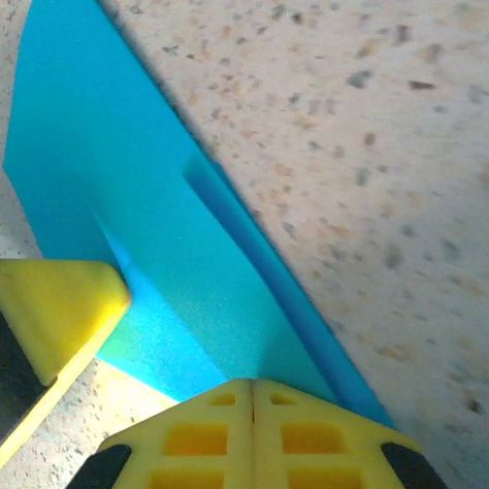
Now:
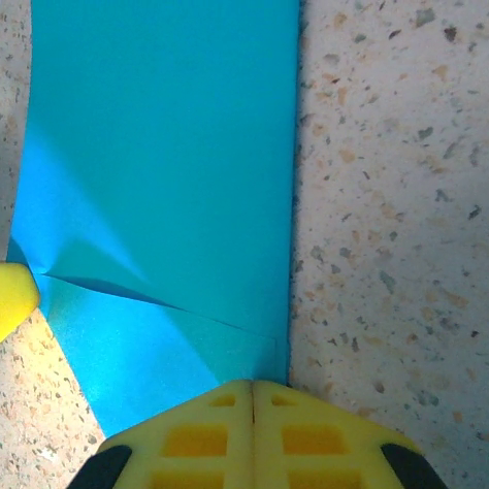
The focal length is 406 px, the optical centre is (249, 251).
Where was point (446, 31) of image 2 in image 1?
[294, 17]
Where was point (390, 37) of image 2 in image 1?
[260, 33]
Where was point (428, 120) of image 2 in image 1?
[294, 88]
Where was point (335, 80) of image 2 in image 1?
[230, 77]
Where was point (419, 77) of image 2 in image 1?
[283, 57]
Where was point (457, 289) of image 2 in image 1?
[339, 221]
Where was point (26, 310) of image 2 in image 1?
moved
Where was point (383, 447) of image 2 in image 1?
on the gripper
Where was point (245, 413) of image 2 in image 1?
on the gripper
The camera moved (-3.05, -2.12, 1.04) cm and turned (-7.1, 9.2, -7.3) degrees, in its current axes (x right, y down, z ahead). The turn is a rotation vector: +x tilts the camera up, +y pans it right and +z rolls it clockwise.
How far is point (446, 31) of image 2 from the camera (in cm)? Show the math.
Same point in image 1: (294, 17)
Lens distortion: small
With the camera's turn undone = (294, 17) rotated by (7.1, -9.2, 7.3) degrees = (265, -48)
Parallax in x = 265 - 446 = -181 px
Pixels from centre = 265 - 249 = 16 px
Depth = (focal length * move right - pixels from centre * move ahead) / parallax = (406 * (-3.05) - 16 * 1.04) / (-181) = (-1238.3 - 16.64) / (-181) = -1254.94 / (-181) = 6.9 cm
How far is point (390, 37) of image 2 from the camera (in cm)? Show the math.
Same point in image 1: (260, 33)
Lens distortion: small
With the camera's turn undone = (260, 33) rotated by (7.1, -9.2, 7.3) degrees = (226, -38)
Parallax in x = 226 - 390 = -164 px
Pixels from centre = 226 - 249 = -23 px
Depth = (focal length * move right - pixels from centre * move ahead) / parallax = (406 * (-3.05) - (-23) * 1.04) / (-164) = (-1238.3 - (-23.92)) / (-164) = -1214.38 / (-164) = 7.4 cm
